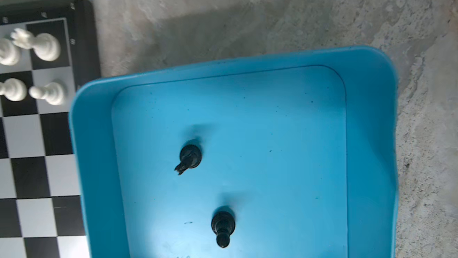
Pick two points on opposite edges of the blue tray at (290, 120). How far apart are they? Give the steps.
Real size ~ 18.3 cm
Opposite edges: (85, 225), (397, 196)
Size in the image = sqrt((397 - 85)**2 + (225 - 196)**2) = 313 px
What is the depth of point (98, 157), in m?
0.169
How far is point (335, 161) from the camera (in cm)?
18.3
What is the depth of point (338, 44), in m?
0.175
